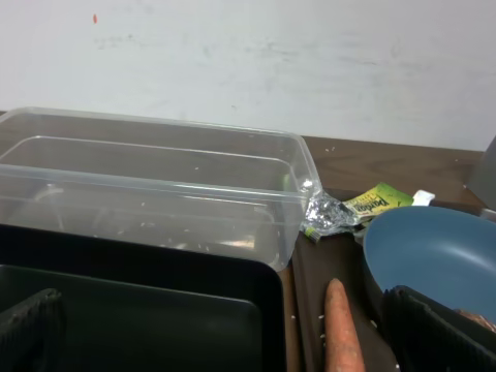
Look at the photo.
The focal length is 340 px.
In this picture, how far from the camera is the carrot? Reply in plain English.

0.236 m, roughly.

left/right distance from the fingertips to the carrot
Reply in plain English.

Best guess: 0.084 m to the right.

